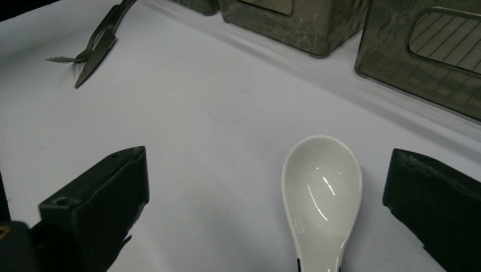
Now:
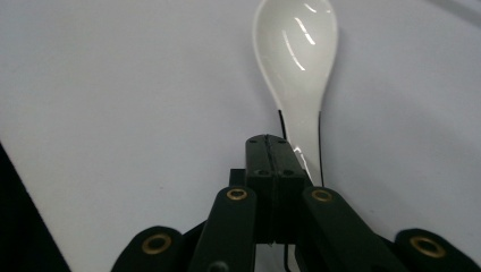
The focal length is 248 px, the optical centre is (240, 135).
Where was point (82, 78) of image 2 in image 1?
hidden
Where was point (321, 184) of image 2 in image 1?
out of view
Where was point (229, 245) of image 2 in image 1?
on the gripper
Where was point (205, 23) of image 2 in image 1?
[234, 159]
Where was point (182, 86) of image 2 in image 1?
[212, 224]
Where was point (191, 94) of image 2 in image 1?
[221, 233]
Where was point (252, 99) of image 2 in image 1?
[281, 241]
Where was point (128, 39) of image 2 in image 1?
[163, 172]
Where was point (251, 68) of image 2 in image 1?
[278, 207]
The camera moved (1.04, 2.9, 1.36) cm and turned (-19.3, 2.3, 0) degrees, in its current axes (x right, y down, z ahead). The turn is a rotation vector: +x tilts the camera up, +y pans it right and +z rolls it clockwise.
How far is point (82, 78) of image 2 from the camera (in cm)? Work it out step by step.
Match in image 1: hidden, so can't triangulate
Estimated depth ≈ 14.9 cm
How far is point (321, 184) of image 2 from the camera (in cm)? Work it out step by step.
Match in image 1: out of view, so can't triangulate
Estimated depth ≈ 10.2 cm
